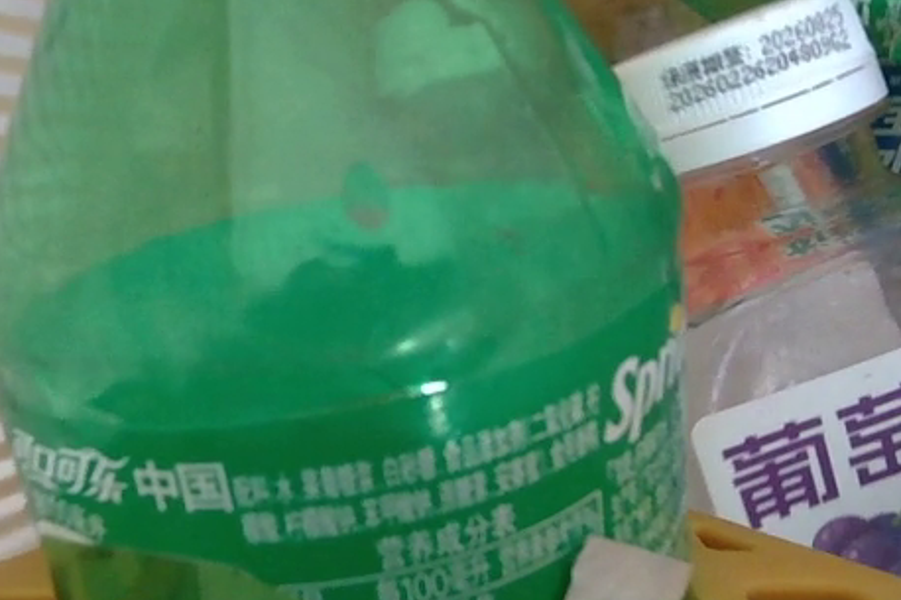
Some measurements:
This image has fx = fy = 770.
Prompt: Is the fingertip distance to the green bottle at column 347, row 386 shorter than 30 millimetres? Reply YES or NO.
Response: NO

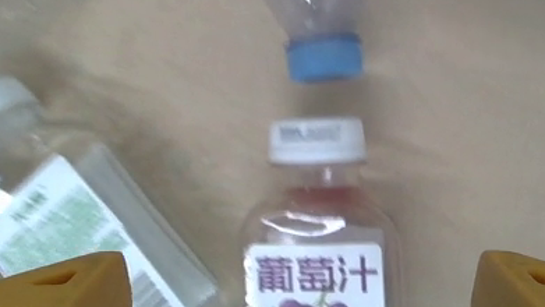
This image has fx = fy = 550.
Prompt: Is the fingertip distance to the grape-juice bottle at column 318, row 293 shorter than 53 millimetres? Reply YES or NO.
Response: NO

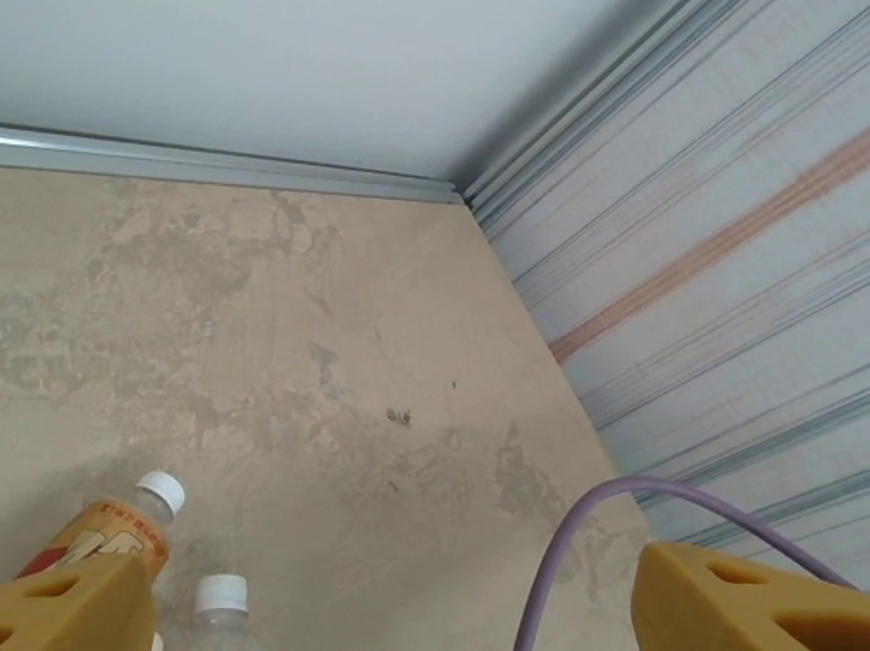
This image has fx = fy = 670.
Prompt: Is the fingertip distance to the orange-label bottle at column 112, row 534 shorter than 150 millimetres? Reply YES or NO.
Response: NO

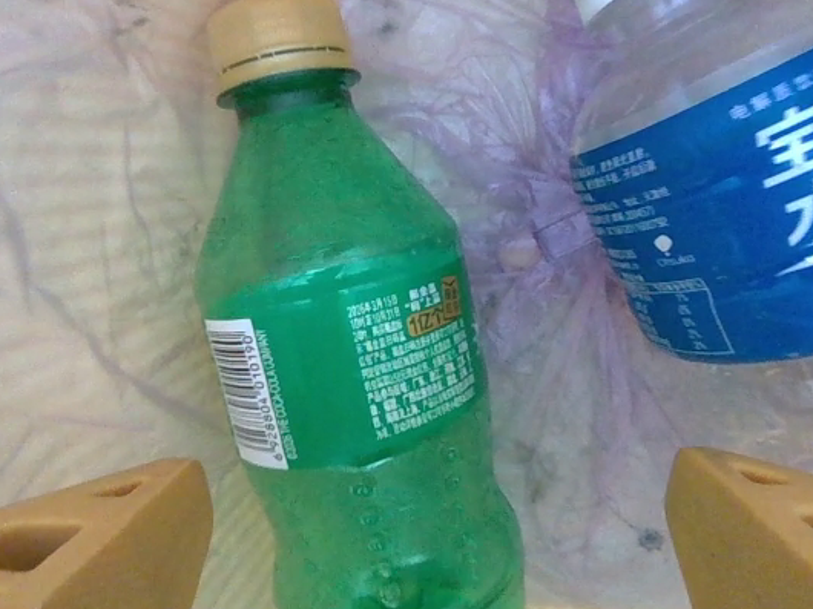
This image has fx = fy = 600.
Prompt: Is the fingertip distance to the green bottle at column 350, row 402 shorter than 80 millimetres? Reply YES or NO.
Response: YES

